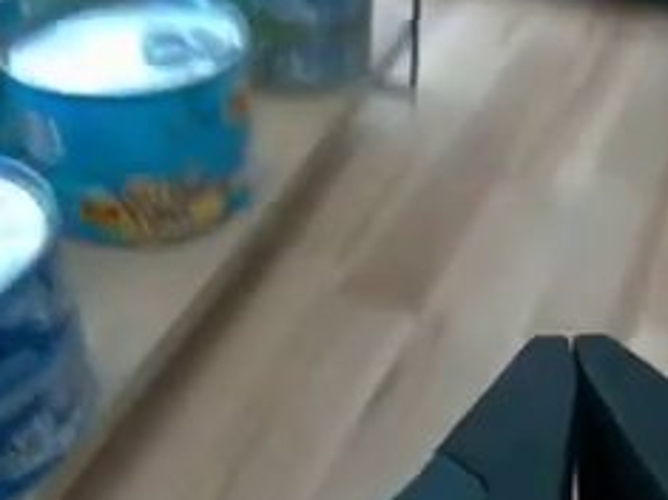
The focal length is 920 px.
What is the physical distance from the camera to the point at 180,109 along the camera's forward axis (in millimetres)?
321

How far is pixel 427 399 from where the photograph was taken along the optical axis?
0.345 meters

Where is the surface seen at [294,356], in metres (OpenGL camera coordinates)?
(-0.014, -0.041, -0.367)

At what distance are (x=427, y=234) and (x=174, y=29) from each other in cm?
14.8

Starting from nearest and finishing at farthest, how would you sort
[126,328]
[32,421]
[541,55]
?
[32,421], [126,328], [541,55]

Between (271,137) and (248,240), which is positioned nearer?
(248,240)

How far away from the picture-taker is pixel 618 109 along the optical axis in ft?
1.704

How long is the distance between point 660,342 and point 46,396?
231mm

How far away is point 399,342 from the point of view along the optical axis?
37.0 centimetres

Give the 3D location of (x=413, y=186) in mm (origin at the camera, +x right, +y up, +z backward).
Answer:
(41, 32, -462)

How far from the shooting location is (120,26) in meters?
0.352

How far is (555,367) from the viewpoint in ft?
0.304

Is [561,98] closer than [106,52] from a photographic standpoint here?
No

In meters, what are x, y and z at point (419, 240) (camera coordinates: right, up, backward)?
(0.040, 0.005, -0.424)

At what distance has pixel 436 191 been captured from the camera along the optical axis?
0.456m

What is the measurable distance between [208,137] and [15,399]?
0.122 metres

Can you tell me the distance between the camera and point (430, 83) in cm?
55.1

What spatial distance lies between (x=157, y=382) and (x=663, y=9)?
46.6 centimetres

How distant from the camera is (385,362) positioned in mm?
361

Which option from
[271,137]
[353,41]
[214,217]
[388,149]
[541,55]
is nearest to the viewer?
[214,217]

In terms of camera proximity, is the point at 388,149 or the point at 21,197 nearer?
the point at 21,197

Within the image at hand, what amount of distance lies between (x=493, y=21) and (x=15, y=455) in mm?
462

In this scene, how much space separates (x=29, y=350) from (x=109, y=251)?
4.29 inches
